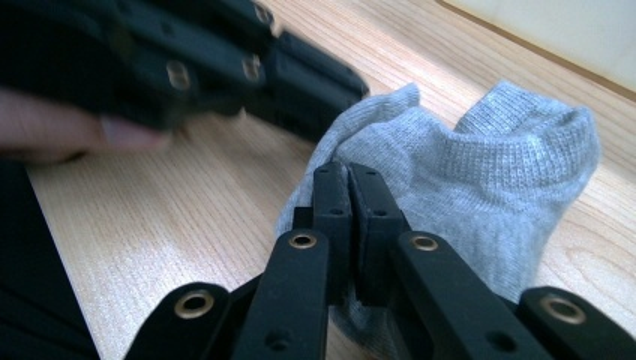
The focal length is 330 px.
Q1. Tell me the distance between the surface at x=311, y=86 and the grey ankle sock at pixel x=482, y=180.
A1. Approximately 5.8cm.

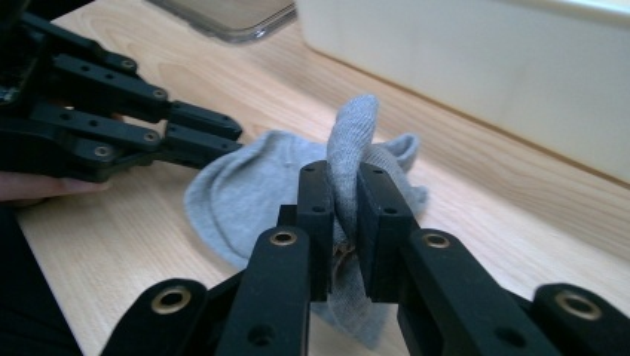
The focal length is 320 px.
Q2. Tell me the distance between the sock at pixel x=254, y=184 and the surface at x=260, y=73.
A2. Approximately 11.4cm.

